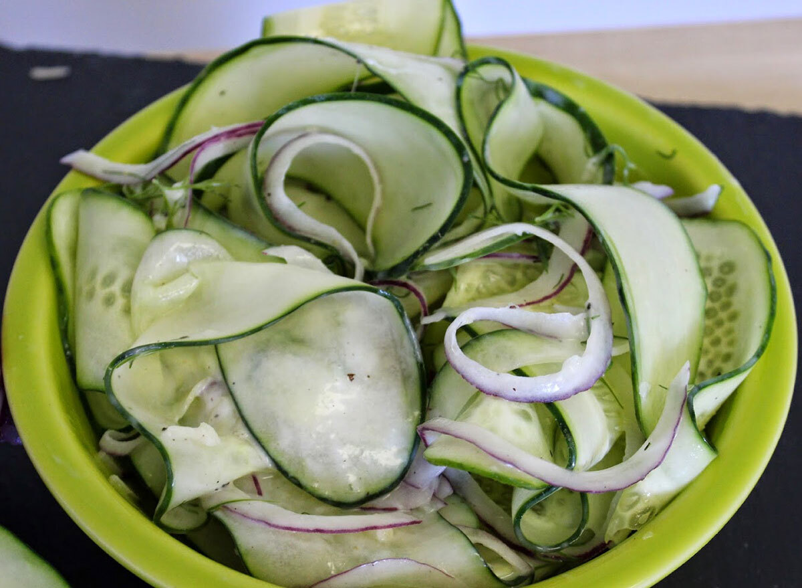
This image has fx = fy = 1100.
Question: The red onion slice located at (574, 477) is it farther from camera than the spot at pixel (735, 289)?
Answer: No

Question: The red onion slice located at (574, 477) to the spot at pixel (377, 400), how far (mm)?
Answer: 47

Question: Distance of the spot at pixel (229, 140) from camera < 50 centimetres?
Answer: Yes

